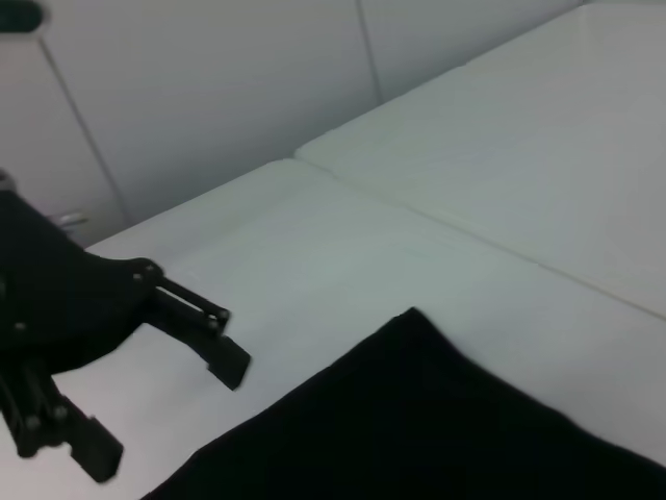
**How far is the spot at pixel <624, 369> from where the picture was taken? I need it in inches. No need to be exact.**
15 inches

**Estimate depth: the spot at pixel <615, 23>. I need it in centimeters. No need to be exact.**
92 centimeters

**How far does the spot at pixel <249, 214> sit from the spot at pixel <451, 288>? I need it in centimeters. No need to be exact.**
29 centimeters

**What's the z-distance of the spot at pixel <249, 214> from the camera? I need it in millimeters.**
699 millimeters

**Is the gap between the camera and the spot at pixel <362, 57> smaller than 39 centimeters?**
No

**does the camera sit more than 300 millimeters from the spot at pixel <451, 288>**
Yes

